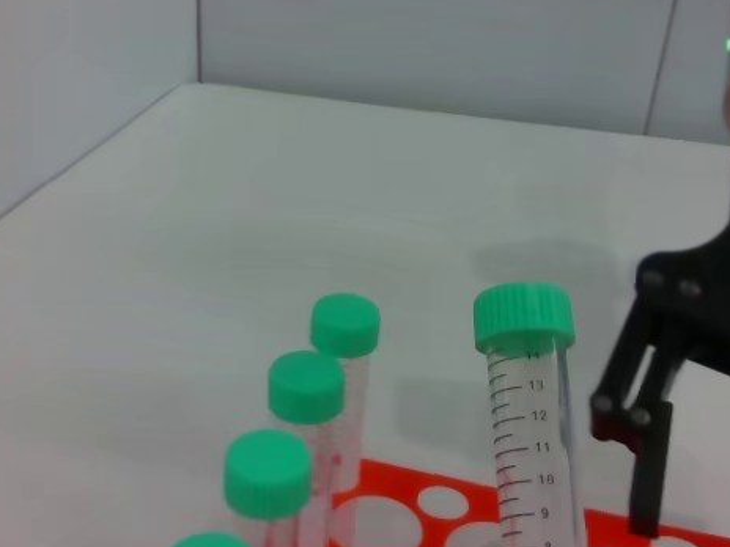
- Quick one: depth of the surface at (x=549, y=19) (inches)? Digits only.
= 29.5
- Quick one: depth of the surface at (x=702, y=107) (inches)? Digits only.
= 30.1
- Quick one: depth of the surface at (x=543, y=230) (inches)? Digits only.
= 24.0
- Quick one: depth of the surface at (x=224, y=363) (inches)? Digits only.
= 17.8
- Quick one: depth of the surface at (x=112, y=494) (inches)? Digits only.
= 14.6
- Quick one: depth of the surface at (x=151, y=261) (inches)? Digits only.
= 21.0
